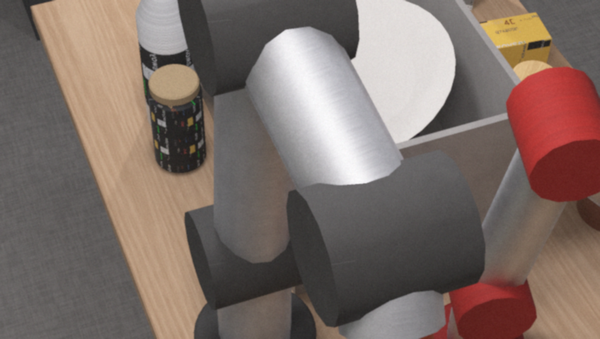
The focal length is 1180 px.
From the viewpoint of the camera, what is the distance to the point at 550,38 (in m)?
1.643

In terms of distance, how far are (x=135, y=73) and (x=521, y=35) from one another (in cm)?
54.9

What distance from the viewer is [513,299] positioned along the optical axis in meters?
1.230

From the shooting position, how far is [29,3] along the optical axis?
9.749 ft

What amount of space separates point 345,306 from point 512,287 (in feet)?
1.420

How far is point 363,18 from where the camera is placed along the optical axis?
1.512 meters

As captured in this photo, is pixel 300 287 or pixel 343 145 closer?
pixel 343 145

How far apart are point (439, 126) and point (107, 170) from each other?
0.458 meters

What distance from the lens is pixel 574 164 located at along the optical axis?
1.076 metres

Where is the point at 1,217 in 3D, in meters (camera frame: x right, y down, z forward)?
(-0.675, 0.109, 2.669)

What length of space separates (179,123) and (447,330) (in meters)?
0.426

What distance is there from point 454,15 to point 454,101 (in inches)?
5.06

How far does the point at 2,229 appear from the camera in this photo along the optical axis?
104.18 inches

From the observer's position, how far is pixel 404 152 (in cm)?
131.5

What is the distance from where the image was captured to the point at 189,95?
147.2 centimetres

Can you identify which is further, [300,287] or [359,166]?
[300,287]

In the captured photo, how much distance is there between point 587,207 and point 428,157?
67.5cm

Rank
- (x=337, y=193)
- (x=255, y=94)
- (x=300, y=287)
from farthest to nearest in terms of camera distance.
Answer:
(x=300, y=287) > (x=255, y=94) > (x=337, y=193)

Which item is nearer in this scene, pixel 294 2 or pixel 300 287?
pixel 294 2

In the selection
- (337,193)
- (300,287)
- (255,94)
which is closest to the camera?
(337,193)

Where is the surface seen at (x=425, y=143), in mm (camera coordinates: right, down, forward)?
(140, -30, 1318)

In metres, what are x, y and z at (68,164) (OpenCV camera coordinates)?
(-0.543, -0.011, 2.778)

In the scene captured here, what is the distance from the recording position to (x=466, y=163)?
1375 millimetres
